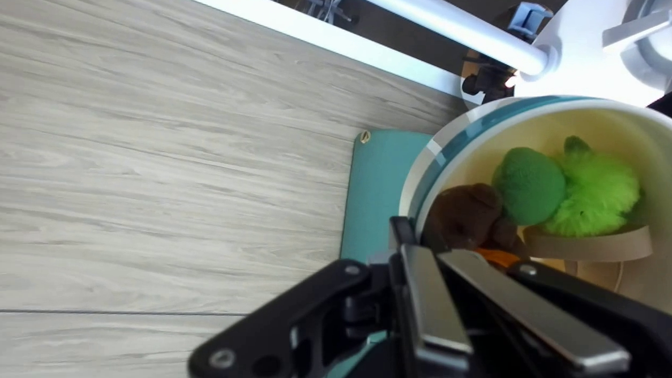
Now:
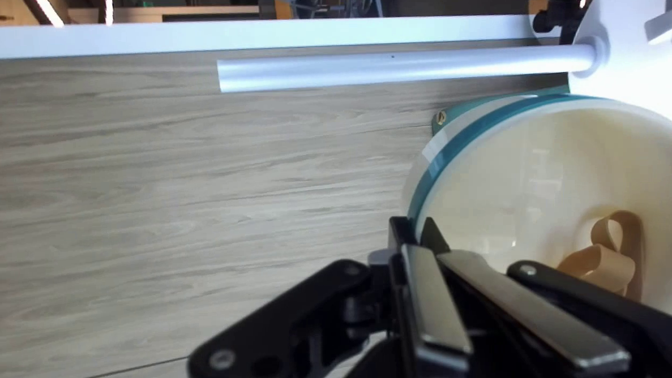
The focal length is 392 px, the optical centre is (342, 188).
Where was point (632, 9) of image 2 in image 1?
[589, 25]
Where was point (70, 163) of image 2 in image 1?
out of view
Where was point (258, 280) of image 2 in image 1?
[125, 245]
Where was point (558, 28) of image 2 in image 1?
[482, 94]
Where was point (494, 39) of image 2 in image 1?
[428, 86]
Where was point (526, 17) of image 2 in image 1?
[458, 78]
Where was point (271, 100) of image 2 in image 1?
[202, 60]
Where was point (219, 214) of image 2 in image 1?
[102, 159]
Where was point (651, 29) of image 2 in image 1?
[608, 36]
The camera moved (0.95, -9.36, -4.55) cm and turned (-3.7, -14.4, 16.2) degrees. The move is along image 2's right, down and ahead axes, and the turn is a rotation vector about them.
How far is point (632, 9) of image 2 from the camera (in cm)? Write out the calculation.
Same point in image 1: (589, 25)
Lens distortion: small
Without the rotation = (589, 25) rotated by (3.7, 14.4, -16.2) degrees = (689, -140)
Shift in y = -140 - 9 = -149 px
Pixels from centre = -140 - 188 = -328 px
Depth = (focal length * move down - pixels from centre * move ahead) / shift = (392 * (-9.36) - (-328) * (-4.55)) / (-149) = (-3669.12 - 1492.4) / (-149) = -5161.52 / (-149) = 34.6 cm
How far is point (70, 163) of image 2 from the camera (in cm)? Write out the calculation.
Same point in image 1: out of view, so can't triangulate
Depth ≈ 122.6 cm
